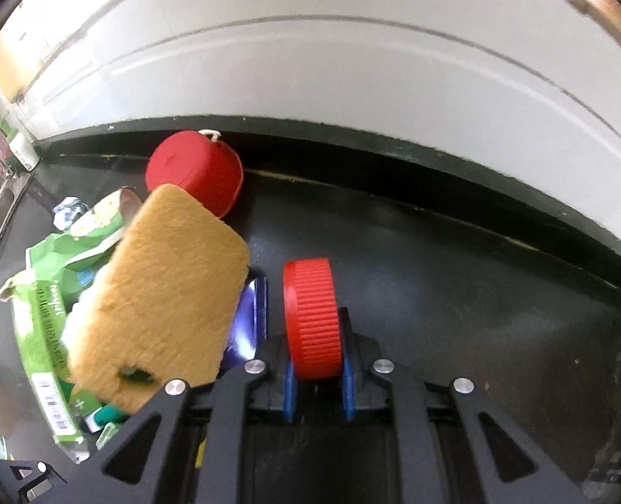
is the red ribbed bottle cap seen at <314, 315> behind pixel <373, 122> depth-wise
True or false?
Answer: False.
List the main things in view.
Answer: A red ribbed cap, a tan sponge-like block, a round red object with a small white loop, crumpled green packaging, a shiny blue-purple item and a dark gripper.
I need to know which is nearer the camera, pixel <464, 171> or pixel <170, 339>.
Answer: Pixel <170, 339>.
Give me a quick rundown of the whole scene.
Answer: A dark gripper reaches in from the bottom over a black surface, with a pale curved wall along the back. Assorted items, including crumpled packaging, are clustered on the left. The right side of the black surface is mostly clear.
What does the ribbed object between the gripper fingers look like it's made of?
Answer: Red plastic
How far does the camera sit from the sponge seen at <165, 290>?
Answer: 10 centimetres.
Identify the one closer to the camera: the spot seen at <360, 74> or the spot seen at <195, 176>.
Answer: The spot seen at <360, 74>.
